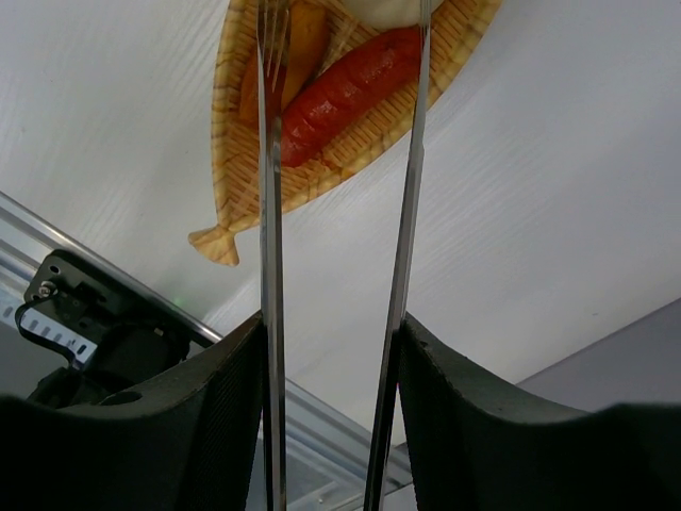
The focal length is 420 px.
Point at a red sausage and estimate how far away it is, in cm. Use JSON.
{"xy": [372, 71], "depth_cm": 19.8}
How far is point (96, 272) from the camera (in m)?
0.324
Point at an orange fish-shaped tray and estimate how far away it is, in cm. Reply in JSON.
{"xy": [462, 21], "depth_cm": 19.3}
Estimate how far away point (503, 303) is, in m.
0.310
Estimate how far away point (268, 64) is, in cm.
20.7
